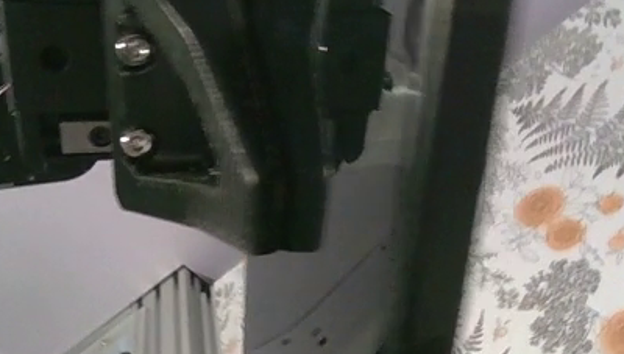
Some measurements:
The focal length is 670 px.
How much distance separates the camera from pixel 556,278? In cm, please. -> 48.0 cm
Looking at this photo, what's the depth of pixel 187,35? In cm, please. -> 11.3 cm
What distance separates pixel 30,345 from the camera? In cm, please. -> 84.5 cm
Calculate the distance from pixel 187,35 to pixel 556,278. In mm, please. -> 429 mm
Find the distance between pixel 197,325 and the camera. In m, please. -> 0.741 m
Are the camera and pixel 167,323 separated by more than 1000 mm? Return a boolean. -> False
